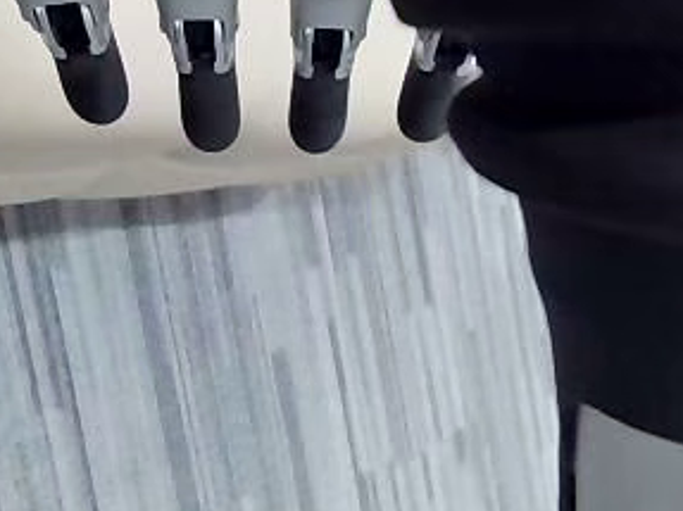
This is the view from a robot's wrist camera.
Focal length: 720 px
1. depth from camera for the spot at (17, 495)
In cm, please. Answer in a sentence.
The depth at the spot at (17, 495) is 69.1 cm.
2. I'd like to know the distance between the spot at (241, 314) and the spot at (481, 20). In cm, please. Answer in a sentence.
The estimated distance from the spot at (481, 20) to the spot at (241, 314) is 86.9 cm.
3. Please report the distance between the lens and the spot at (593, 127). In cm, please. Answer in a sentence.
The spot at (593, 127) appears at a camera distance of 6.0 cm.
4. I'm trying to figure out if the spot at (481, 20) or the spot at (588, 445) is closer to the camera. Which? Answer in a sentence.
The nearer to the camera, of the spot at (481, 20) and the spot at (588, 445), is the spot at (481, 20).
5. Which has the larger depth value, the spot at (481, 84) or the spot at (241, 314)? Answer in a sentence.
Of the spot at (481, 84) and the spot at (241, 314), the camera is farther from the spot at (241, 314).
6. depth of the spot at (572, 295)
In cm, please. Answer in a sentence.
The spot at (572, 295) appears at a camera distance of 7.5 cm.
